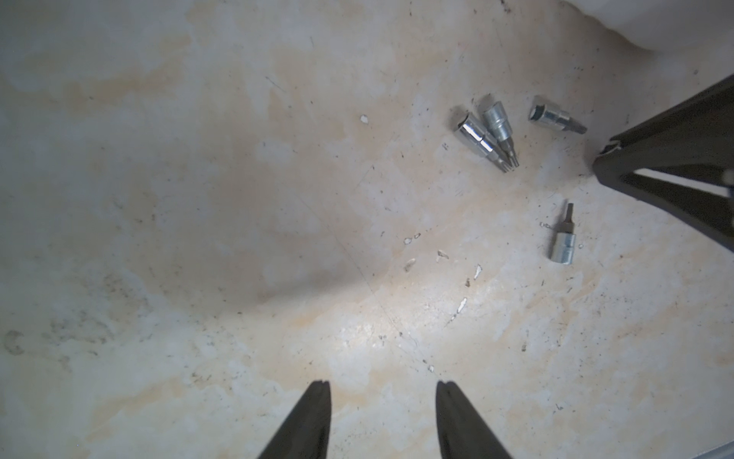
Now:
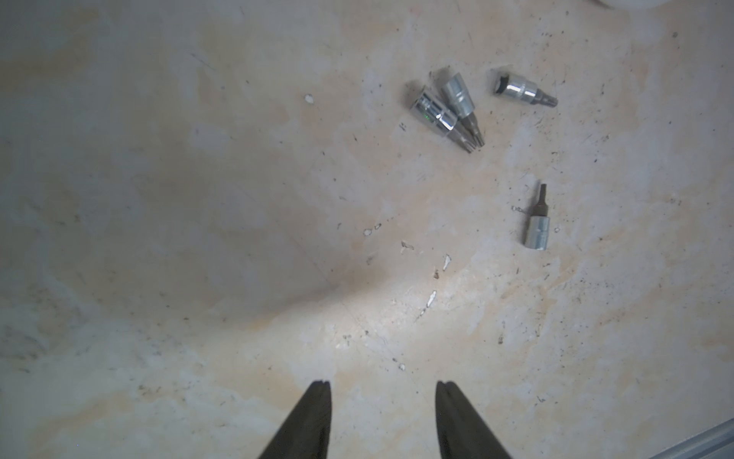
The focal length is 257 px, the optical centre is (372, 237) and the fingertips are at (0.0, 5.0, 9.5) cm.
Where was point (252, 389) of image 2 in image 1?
[293, 382]
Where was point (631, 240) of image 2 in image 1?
[650, 259]
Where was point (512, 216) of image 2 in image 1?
[540, 231]
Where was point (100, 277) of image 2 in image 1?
[167, 271]
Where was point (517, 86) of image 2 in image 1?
[552, 114]
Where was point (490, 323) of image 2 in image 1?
[515, 331]
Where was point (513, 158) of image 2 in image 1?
[543, 179]
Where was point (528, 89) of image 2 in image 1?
[562, 117]
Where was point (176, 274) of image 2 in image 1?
[235, 271]
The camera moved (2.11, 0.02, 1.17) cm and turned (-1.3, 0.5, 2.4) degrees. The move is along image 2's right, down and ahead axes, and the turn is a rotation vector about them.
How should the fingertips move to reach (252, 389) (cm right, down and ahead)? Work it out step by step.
In image 1: (293, 382)
Lens distortion: small
With the camera's turn undone = (293, 382) rotated by (1.3, -0.5, -2.4) degrees = (298, 378)
Disparity in x = 298 - 252 = 46 px
Pixels from centre = 298 - 372 = -74 px
Depth = (focal length · move right - pixels from centre · move ahead) / disparity = (257 · 2.11 - (-74) · 1.17) / 46 = (542.27 - (-86.58)) / 46 = 628.85 / 46 = 13.7 cm
Right of the camera ≈ -6.4 cm
Down from the camera ≈ 7.6 cm
From the fingertips = (right, down, depth) - fingertips = (-6.4, 7.6, 13.7) - (0.0, 5.0, 9.5) = (-6.4, 2.6, 4.2) cm
Between the fingers? no
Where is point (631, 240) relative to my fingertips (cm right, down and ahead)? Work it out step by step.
In image 1: (650, 259)
Lens distortion: small
With the camera's turn undone = (650, 259) rotated by (1.3, -0.5, -2.4) degrees = (645, 241)
Disparity in x = 645 - 631 = 14 px
Pixels from centre = 645 - 372 = 273 px
Depth = (focal length · move right - pixels from centre · move ahead) / disparity = (257 · 2.11 - 273 · 1.17) / 14 = (542.27 - 319.41) / 14 = 222.86 / 14 = 15.9 cm
Right of the camera = (x - centre x) · depth / focal length = (631 - 372) · 15.9 / 257 = 16.0 cm
Down from the camera = (y - centre y) · depth / focal length = (240 - 237) · 15.9 / 257 = 0.2 cm
From the fingertips = (right, down, depth) - fingertips = (16.0, 0.2, 15.9) - (0.0, 5.0, 9.5) = (16.0, -4.8, 6.4) cm
Between the fingers? no
